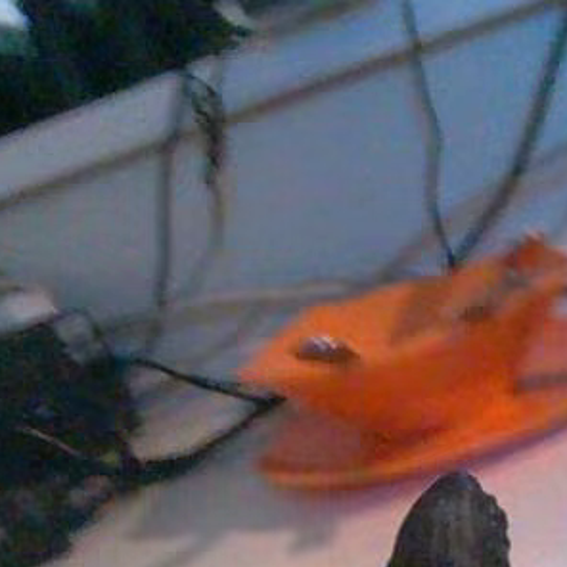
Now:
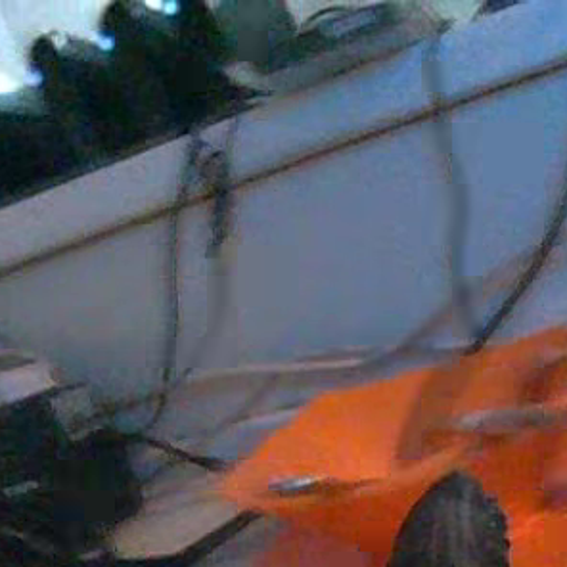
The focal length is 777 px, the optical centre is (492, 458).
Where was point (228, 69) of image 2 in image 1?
[216, 6]
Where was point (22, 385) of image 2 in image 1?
[22, 311]
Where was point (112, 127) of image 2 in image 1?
[99, 66]
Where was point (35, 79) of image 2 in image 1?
[25, 22]
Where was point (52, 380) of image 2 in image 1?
[51, 306]
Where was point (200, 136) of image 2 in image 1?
[190, 72]
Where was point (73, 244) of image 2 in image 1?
[69, 176]
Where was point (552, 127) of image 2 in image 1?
[518, 66]
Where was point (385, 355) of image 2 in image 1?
[367, 280]
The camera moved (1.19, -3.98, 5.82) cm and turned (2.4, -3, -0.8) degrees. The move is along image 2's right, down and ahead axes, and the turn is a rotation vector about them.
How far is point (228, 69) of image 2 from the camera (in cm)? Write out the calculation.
Match in image 1: (216, 6)
Lens distortion: too large to triangulate
Depth by eye ≈ 44.0 cm
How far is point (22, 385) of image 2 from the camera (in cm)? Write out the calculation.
Match in image 1: (22, 311)
Lens distortion: too large to triangulate
Depth by eye ≈ 52.4 cm
